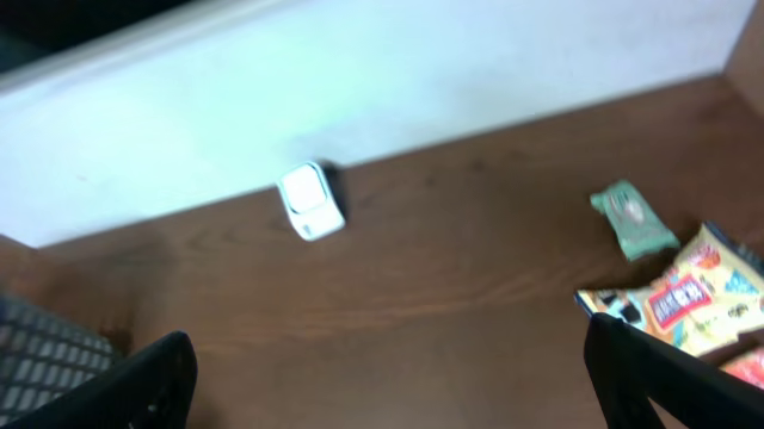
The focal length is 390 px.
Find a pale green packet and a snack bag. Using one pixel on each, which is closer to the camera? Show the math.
Pale green packet: at (646, 237), depth ~ 55.5 cm
Snack bag: at (696, 308), depth ~ 48.8 cm
Comparison: 48.8 < 55.5
Closer to the camera: snack bag
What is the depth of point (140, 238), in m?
0.903
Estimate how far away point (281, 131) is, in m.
0.732
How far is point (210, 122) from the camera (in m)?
0.702
